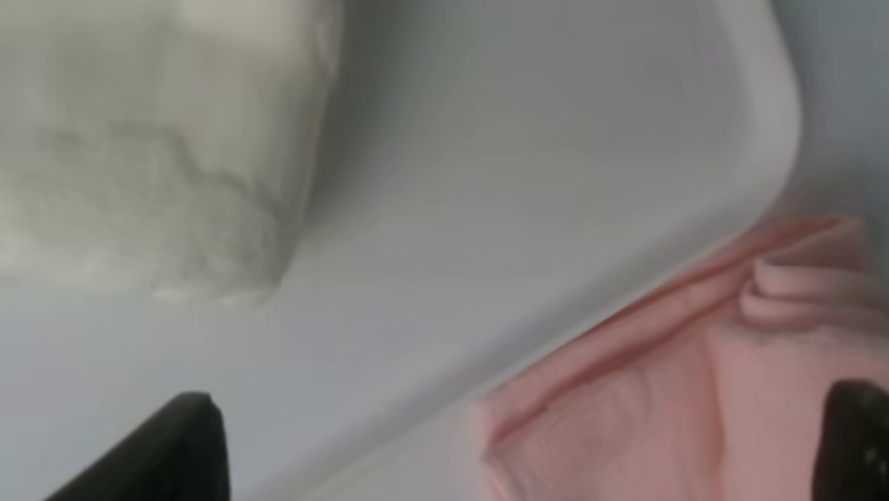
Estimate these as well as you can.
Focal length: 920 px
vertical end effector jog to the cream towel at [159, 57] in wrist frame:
Up by 3.8 cm
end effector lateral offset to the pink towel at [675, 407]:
Right by 5.1 cm
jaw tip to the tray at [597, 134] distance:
13.6 cm
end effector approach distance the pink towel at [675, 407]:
11.7 cm
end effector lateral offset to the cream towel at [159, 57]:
Left by 5.6 cm
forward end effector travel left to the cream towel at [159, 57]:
4.6 cm
